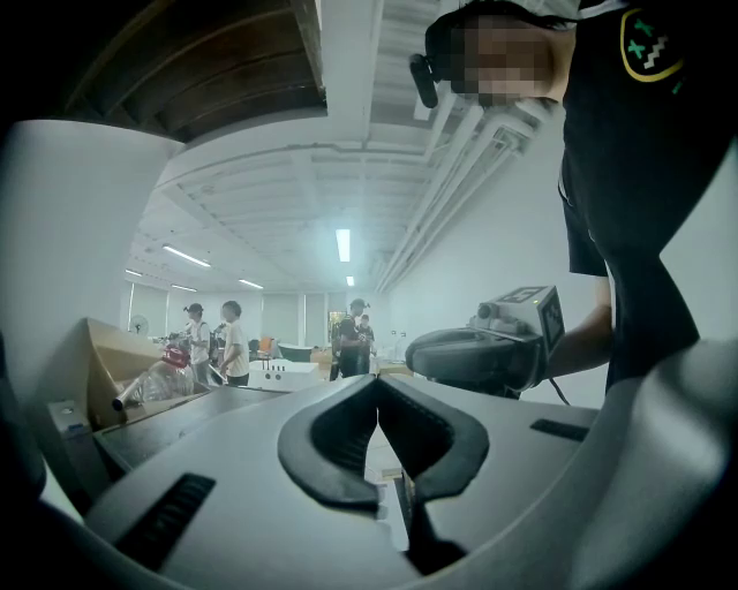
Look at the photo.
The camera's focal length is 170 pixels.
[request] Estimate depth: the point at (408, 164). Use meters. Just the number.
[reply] 1.437
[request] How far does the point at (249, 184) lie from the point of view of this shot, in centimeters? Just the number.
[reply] 152.7
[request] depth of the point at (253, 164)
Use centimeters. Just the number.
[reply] 127.2
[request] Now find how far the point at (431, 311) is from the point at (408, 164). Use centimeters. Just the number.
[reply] 208.3
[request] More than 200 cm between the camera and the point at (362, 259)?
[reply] Yes
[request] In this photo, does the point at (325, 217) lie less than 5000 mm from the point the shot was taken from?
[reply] Yes
